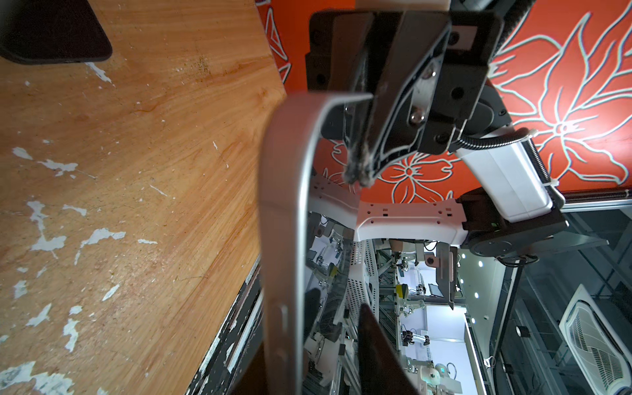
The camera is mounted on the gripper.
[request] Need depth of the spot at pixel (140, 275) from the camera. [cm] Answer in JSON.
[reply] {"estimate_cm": 21.6}
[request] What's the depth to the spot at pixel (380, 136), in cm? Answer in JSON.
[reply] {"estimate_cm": 7.5}
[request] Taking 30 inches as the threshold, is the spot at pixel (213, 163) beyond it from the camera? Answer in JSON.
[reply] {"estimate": false}
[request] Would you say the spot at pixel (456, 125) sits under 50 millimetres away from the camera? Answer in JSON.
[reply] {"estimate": false}
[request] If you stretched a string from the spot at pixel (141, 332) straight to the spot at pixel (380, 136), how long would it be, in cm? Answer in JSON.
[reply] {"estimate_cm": 27.8}
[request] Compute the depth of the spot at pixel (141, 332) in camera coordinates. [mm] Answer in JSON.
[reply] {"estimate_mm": 213}
